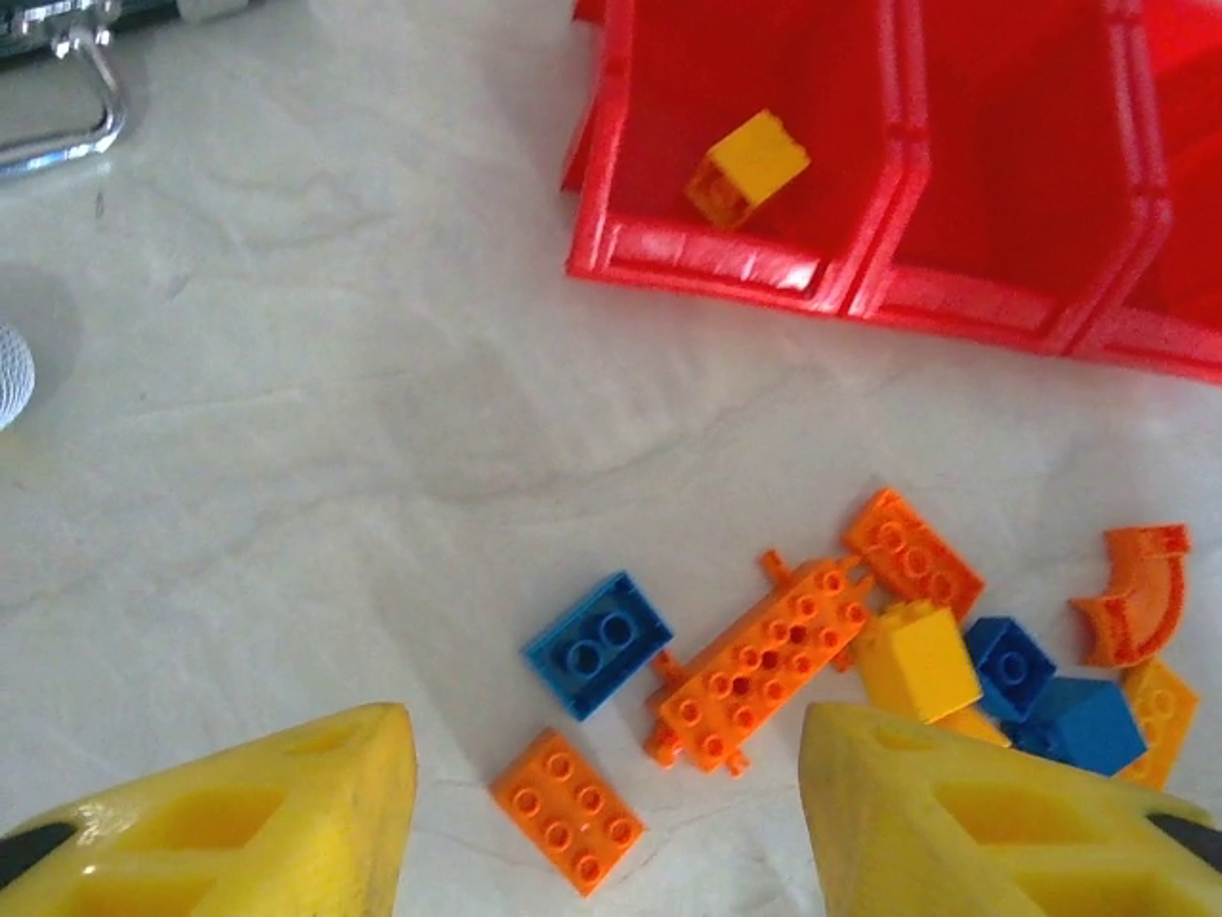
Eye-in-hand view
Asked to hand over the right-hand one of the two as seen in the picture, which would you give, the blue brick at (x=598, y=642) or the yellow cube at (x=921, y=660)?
the yellow cube
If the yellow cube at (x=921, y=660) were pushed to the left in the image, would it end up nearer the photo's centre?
yes
